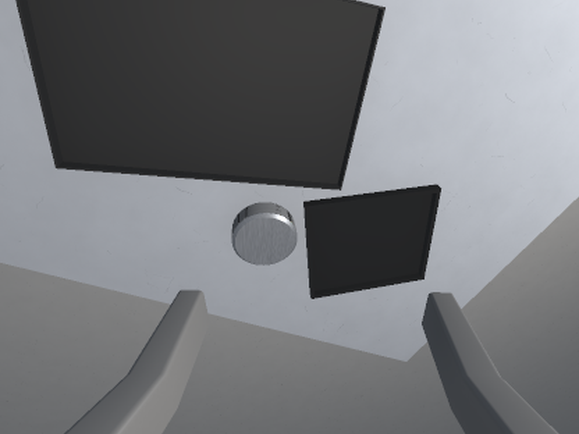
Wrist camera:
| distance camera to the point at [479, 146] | 17.4 inches |
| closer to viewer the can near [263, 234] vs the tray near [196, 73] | The tray |
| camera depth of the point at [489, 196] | 19.3 inches |
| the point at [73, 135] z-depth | 14.9 inches |
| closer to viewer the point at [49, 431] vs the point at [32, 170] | The point at [32, 170] |
